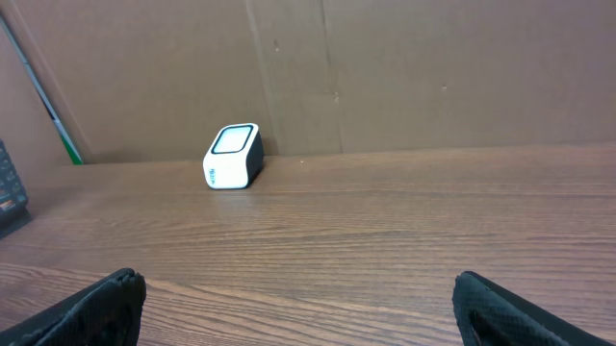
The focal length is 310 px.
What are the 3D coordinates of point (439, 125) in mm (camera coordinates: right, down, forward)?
(243, -84, 566)

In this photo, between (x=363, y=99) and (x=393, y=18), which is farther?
(x=363, y=99)

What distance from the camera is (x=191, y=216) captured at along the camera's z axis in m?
0.521

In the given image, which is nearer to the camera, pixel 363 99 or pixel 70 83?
pixel 363 99

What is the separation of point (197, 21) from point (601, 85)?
69.7 cm

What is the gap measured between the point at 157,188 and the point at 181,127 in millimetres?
187

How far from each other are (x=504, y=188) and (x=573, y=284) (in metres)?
0.172

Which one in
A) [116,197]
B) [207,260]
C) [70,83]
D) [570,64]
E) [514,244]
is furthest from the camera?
[70,83]

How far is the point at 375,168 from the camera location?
1.819 feet

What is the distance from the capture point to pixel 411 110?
1.865 feet

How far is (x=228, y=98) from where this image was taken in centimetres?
68.2

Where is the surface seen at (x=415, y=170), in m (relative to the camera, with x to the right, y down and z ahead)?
(0.185, -0.002, 0.525)

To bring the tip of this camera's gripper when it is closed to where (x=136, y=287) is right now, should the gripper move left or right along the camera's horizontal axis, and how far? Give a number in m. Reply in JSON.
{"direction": "left", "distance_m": 0.050}

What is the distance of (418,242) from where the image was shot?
36.7cm

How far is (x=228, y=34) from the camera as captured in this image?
61.2 cm

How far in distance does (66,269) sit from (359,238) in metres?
0.421

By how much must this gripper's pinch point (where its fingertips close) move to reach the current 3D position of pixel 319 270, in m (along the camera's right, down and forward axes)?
(0.016, 0.078, 0.262)

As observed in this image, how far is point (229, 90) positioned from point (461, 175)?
0.482m

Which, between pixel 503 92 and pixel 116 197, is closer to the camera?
pixel 503 92

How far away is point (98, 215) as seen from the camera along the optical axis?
58.9 cm

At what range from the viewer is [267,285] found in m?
0.349

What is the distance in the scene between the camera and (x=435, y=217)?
1.320ft

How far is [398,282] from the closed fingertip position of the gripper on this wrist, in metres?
0.257

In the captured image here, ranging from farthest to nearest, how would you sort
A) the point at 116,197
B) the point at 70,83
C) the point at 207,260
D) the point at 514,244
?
1. the point at 70,83
2. the point at 116,197
3. the point at 207,260
4. the point at 514,244

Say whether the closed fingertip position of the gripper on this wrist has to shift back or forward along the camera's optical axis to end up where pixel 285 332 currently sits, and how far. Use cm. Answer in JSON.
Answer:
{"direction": "forward", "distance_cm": 19.7}

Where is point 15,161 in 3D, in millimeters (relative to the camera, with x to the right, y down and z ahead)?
(-820, -28, 877)

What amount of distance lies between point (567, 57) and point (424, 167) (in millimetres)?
259
